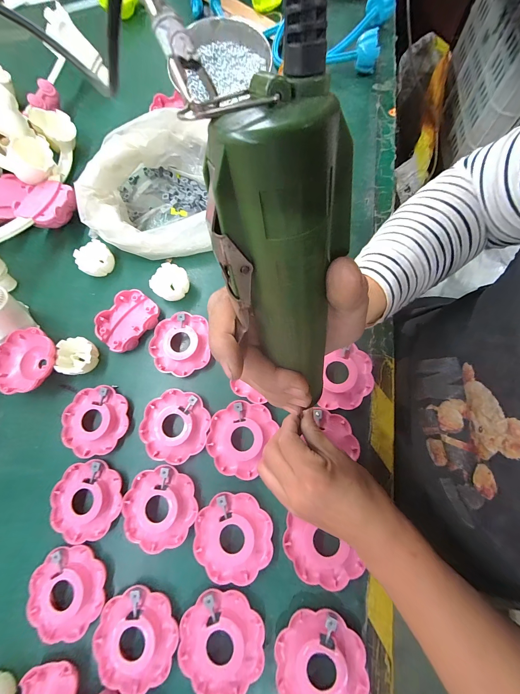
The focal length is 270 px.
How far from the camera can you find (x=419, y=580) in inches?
7.79

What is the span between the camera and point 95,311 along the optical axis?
0.395m

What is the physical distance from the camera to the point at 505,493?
167mm

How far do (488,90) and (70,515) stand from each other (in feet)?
3.574

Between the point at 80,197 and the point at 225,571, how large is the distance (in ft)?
1.608

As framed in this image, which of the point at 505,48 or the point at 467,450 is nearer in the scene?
the point at 467,450

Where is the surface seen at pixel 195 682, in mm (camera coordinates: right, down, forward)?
(-63, 327, 262)

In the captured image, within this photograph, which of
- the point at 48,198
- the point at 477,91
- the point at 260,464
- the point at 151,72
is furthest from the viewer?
the point at 477,91

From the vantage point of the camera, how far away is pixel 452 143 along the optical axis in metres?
0.745

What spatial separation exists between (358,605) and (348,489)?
159 millimetres

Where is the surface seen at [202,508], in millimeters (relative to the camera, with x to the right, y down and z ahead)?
(-66, 184, 305)

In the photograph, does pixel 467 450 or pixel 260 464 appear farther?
pixel 260 464

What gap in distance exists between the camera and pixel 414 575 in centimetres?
20.0

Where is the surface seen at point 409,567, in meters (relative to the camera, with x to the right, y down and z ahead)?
(0.113, 0.167, 0.202)

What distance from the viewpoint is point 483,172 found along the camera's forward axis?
23.7 cm

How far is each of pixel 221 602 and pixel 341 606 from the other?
4.88 inches

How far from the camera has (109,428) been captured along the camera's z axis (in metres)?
0.338

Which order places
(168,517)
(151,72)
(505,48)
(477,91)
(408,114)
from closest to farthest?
(168,517), (151,72), (505,48), (477,91), (408,114)

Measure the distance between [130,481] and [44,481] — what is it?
0.368ft

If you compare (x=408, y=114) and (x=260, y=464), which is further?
(x=408, y=114)

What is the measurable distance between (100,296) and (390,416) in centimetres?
43.3

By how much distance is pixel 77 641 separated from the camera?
0.277 meters

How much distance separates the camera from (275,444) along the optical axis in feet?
0.828
